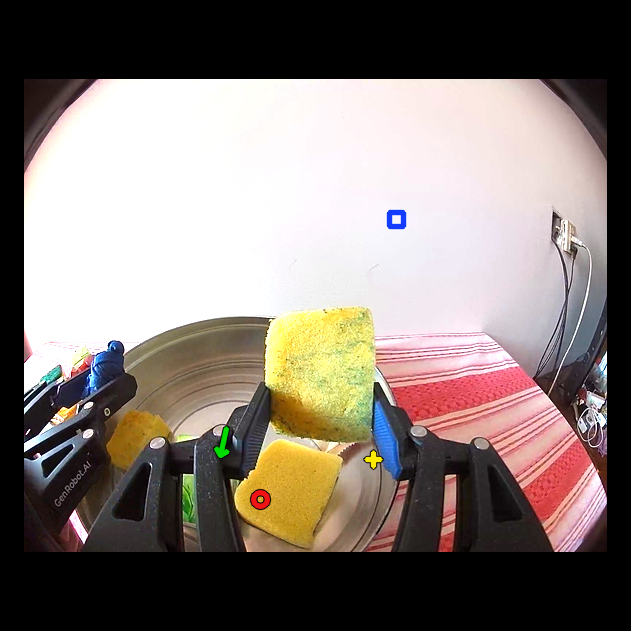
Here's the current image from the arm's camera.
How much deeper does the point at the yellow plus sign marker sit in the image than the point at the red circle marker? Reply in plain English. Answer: How much farther the point at the yellow plus sign marker is than the point at the red circle marker from the camera: 0.060 meters.
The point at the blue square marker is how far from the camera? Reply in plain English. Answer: The point at the blue square marker has a depth from the camera of 0.258 meters.
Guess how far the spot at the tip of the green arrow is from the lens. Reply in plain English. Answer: In this image, the depth of the spot at the tip of the green arrow is roughly 0.061 meters.
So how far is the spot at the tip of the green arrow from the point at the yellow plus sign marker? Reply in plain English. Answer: Going straight from the spot at the tip of the green arrow to the point at the yellow plus sign marker covers 0.148 meters.
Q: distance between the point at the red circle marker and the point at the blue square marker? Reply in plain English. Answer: From the point at the red circle marker to the point at the blue square marker it is 0.325 meters.
